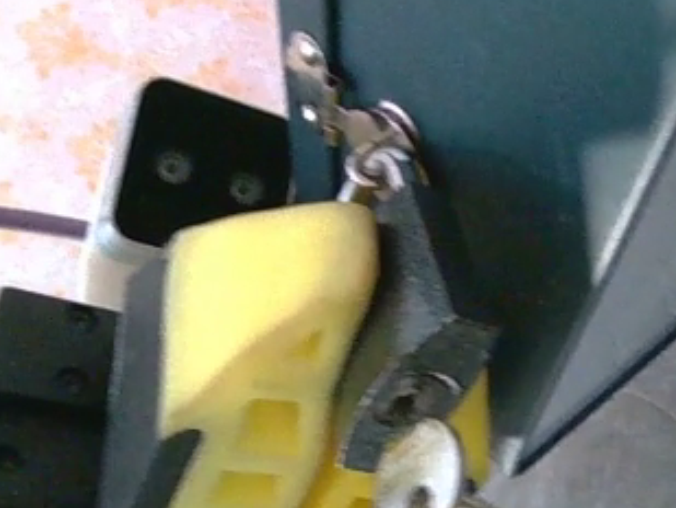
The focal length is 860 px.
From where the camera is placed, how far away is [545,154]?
0.362ft

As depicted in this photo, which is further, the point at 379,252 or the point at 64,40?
the point at 64,40

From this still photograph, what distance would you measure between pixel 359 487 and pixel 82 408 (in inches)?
2.72

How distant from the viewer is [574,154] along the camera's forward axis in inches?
4.15

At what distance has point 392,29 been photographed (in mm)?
127

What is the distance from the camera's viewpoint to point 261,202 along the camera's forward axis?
0.21 m

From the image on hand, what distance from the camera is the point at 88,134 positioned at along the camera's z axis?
676 mm

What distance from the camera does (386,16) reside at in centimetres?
12.7

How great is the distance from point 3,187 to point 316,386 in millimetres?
609

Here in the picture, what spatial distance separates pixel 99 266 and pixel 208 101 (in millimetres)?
47

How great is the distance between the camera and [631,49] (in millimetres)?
89

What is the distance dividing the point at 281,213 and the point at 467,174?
0.03 meters

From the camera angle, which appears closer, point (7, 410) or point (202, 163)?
point (7, 410)

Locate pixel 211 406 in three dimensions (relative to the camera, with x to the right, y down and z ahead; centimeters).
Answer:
(-1.7, 2.1, 11.7)

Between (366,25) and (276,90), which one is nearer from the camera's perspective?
(366,25)

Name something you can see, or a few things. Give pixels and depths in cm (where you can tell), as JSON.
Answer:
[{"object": "dark padlock", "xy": [434, 329], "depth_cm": 10.7}, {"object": "key", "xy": [421, 465]}]

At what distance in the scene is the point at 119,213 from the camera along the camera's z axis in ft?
0.65

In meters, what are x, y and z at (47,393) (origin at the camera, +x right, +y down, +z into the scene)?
(-0.056, 0.027, 0.169)
